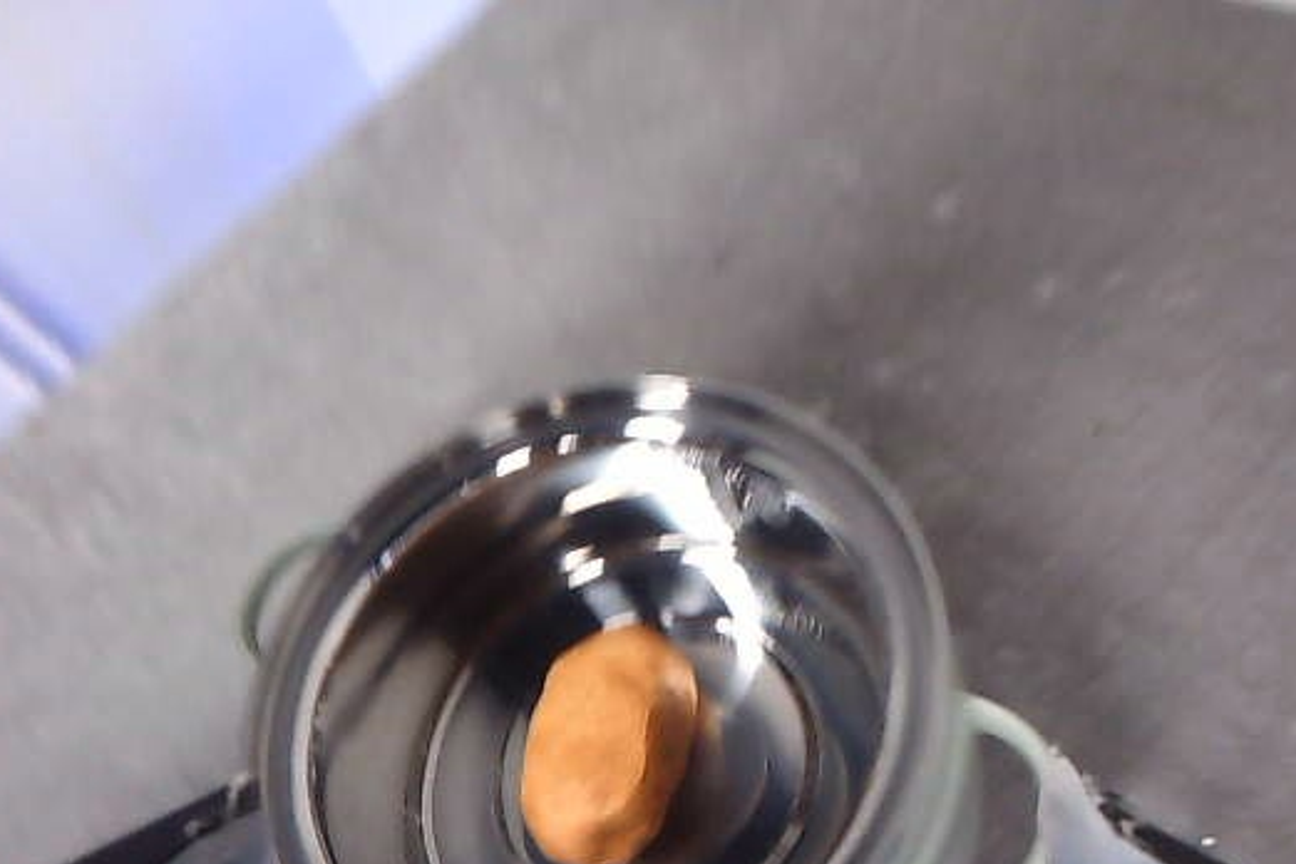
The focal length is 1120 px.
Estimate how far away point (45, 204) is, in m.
1.07
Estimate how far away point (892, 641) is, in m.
0.35
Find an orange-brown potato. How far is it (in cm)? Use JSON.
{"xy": [614, 713], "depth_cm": 38.4}
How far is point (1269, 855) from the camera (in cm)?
40.1
